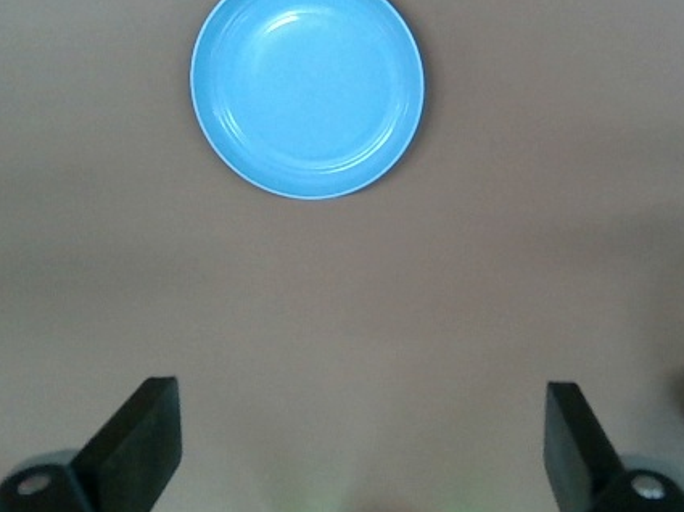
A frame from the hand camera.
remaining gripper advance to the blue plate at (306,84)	39.8 centimetres
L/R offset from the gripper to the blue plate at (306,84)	7.6 centimetres to the left
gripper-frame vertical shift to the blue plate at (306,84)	8.9 centimetres up
